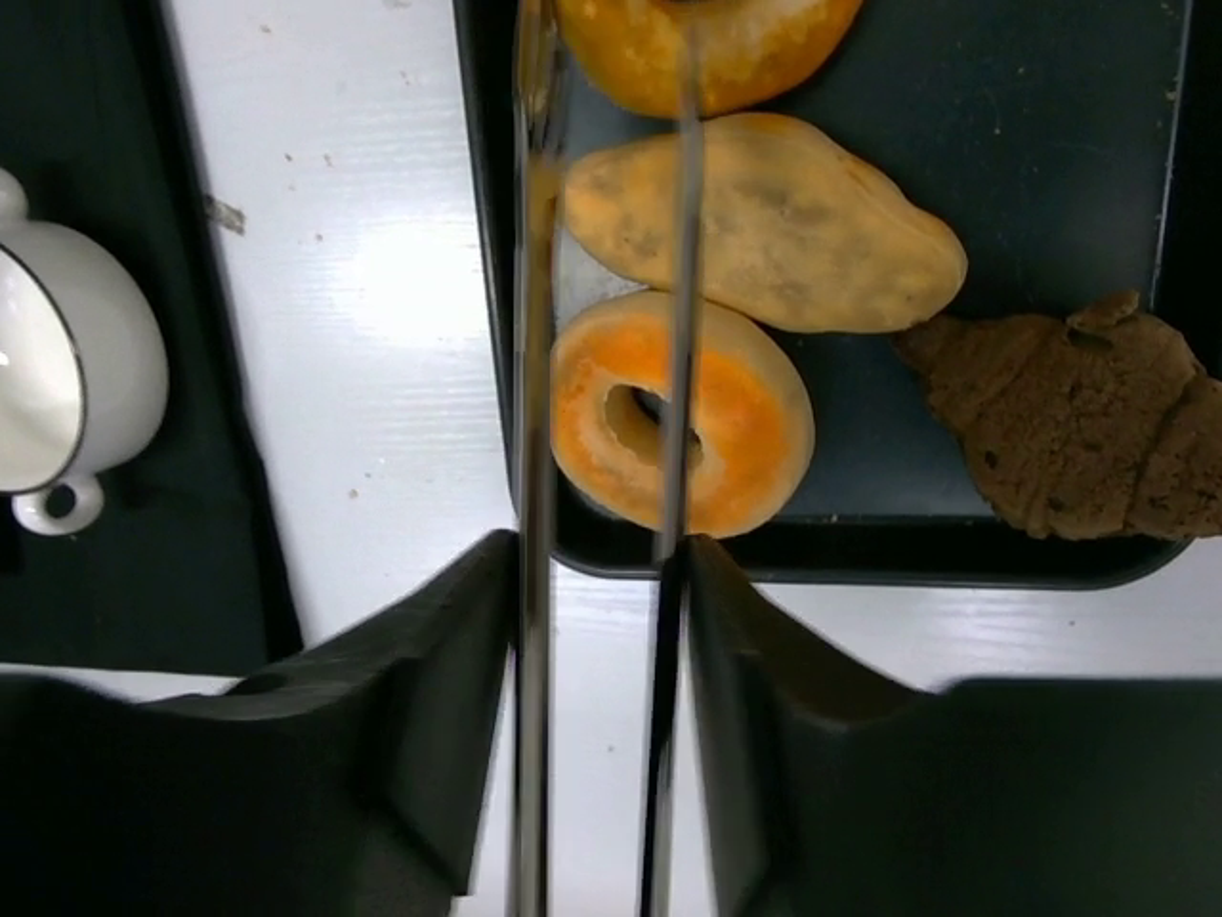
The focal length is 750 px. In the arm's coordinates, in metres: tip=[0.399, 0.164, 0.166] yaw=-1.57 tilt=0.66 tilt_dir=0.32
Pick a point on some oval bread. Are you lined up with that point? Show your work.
Oval bread: at (802, 220)
Spot straight below the gripper: (689, 432)
Gap right in the image ~ 0.034 m
Gap up in the image ~ 0.067 m
Image right, in the arm's axes = (cos(yaw), sin(yaw)) = (cos(-1.57), sin(-1.57)) = (0.001, -1.000)
Image up, in the arm's axes = (-sin(yaw), cos(yaw)) = (1.000, 0.001)
Move = gap right * image right + gap up * image up = 0.034 * (0.001, -1.000) + 0.067 * (1.000, 0.001) = (0.067, -0.034) m
New position = tip + move = (0.399, 0.164) + (0.067, -0.034) = (0.466, 0.130) m
Distance to move = sqrt(0.067**2 + (-0.034)**2) = 0.075 m
Lined up (within 0.02 m)? 0.075 >= 0.02, so no
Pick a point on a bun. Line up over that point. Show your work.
Bun: at (745, 50)
Spot straight below the gripper: (689, 432)
Gap right in the image ~ 0.015 m
Gap up in the image ~ 0.114 m
Image right, in the arm's axes = (cos(yaw), sin(yaw)) = (cos(-1.57), sin(-1.57)) = (0.001, -1.000)
Image up, in the arm's axes = (-sin(yaw), cos(yaw)) = (1.000, 0.001)
Move = gap right * image right + gap up * image up = 0.015 * (0.001, -1.000) + 0.114 * (1.000, 0.001) = (0.114, -0.015) m
New position = tip + move = (0.399, 0.164) + (0.114, -0.015) = (0.513, 0.149) m
Distance to move = sqrt(0.114**2 + (-0.015)**2) = 0.115 m
Lined up before the move (within 0.02 m)? 0.115 >= 0.02, so no
